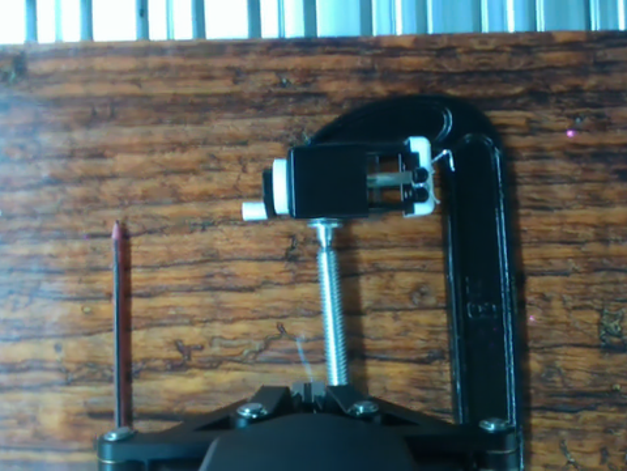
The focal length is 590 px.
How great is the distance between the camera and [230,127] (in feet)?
1.373

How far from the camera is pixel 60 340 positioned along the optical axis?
0.418 m

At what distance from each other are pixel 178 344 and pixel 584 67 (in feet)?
1.140

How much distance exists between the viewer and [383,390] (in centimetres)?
41.6

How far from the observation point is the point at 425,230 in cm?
41.7

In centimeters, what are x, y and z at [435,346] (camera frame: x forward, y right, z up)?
(41.6, 8.6, -7.8)

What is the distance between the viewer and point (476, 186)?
40.7 cm

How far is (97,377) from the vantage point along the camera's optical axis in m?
0.418

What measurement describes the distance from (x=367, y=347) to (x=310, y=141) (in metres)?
0.149

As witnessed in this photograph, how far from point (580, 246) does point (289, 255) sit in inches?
8.10

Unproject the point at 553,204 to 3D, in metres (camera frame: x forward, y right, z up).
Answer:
(0.416, 0.169, 0.022)

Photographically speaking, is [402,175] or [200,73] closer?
[402,175]

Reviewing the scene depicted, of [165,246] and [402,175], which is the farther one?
[165,246]

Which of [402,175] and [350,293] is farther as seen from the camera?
[350,293]

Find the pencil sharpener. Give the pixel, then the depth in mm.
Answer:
[349,182], 336 mm

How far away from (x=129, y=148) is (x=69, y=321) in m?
0.128

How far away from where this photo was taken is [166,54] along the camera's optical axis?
420mm

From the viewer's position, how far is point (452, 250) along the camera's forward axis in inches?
16.04
